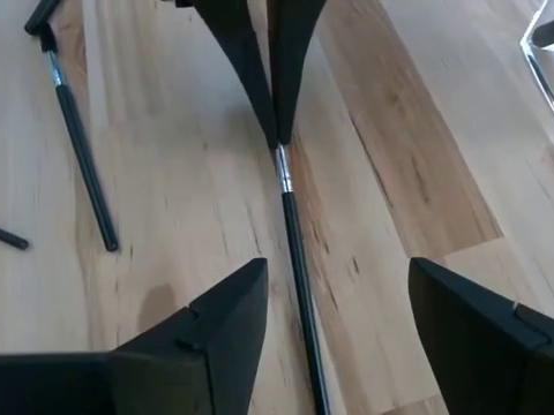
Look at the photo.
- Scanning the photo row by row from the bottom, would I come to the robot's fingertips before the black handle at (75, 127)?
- Yes.
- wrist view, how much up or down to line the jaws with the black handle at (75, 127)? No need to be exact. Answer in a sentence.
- On the wrist cam picture, the black handle at (75, 127) is away from where the fingers aim, vertically, by 0.03 meters up.
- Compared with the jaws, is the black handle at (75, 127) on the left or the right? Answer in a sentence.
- To grasp the black handle at (75, 127), the jaws have to slide left.
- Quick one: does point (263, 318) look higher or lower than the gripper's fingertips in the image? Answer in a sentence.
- In the image, point (263, 318) appears lower than the gripper's fingertips.
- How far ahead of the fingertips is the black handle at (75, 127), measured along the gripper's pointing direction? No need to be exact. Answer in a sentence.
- The black handle at (75, 127) lies ahead of the gripper tips, along the gripper axis, by 0.10 meters.
